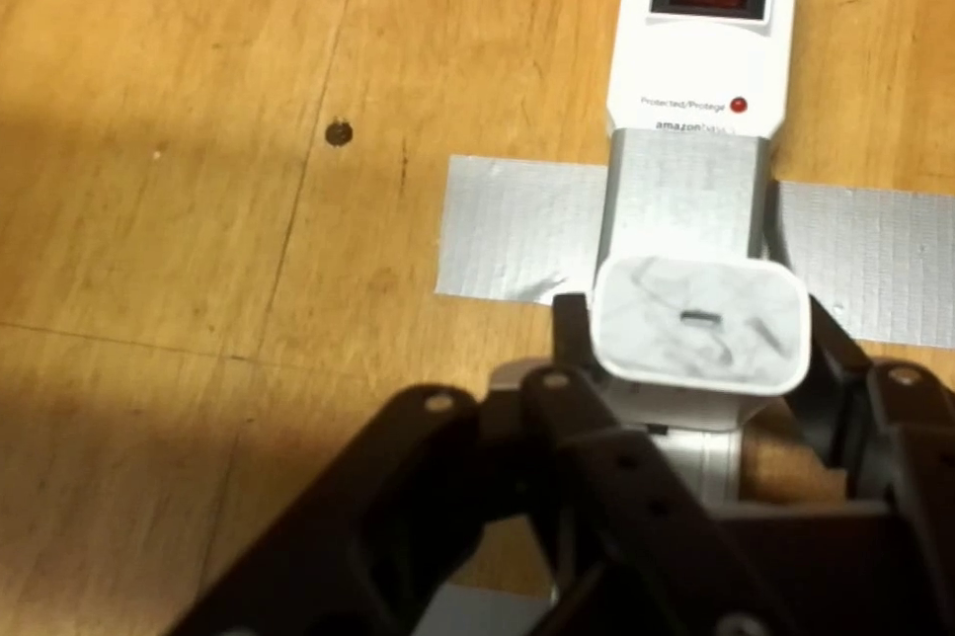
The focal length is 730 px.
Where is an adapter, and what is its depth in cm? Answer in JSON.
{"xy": [702, 69], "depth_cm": 20.4}
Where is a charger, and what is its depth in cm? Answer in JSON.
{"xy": [723, 341], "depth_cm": 13.9}
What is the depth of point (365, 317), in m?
0.228
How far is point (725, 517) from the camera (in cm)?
9.1
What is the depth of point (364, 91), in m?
0.246
